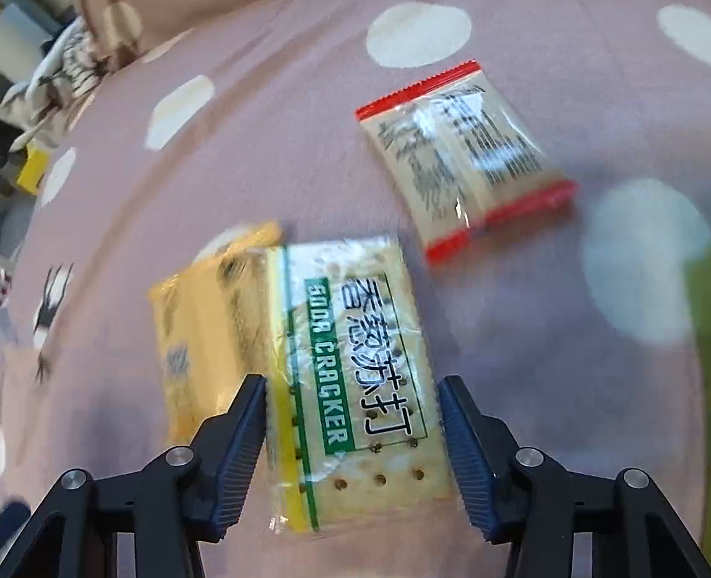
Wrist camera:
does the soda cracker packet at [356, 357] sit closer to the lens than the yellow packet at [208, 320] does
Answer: yes
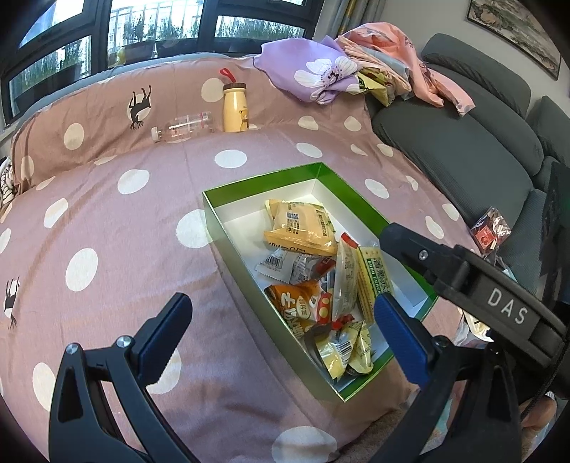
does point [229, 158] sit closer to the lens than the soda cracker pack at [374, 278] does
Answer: no
